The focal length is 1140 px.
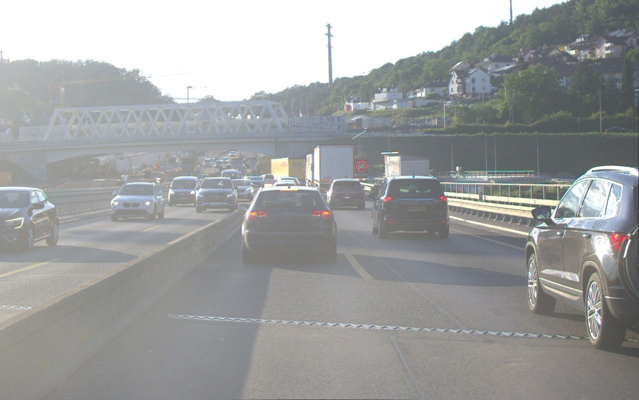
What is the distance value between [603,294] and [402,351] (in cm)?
185

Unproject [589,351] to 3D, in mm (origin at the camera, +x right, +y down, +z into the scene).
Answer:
(2399, 1364, 10066)

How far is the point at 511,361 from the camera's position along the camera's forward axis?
9.51 meters

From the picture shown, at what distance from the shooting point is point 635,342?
9.03 meters

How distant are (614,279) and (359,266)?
1055 cm

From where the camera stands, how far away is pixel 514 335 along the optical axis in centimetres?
1107

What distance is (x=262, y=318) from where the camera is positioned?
1265 cm

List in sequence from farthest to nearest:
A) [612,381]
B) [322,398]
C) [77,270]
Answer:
1. [77,270]
2. [612,381]
3. [322,398]

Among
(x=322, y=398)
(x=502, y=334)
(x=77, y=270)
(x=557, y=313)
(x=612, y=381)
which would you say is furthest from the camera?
(x=77, y=270)

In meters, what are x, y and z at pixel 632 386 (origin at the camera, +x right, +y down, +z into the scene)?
(2.31, 1.39, 8.38)

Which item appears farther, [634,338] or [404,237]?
[404,237]

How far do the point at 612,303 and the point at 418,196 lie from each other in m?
18.8

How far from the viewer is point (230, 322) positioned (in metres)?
12.3

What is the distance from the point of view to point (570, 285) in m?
11.0

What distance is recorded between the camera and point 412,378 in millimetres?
8887

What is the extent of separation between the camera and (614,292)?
31.7ft

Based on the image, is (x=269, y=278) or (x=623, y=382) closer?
(x=623, y=382)

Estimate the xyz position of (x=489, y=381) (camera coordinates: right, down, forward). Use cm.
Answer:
(129, 138, 859)

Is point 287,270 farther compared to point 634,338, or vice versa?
point 287,270

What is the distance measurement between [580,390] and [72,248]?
63.2ft

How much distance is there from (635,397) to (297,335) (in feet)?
13.4

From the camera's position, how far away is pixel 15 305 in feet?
46.4

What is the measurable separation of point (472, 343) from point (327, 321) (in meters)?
2.14
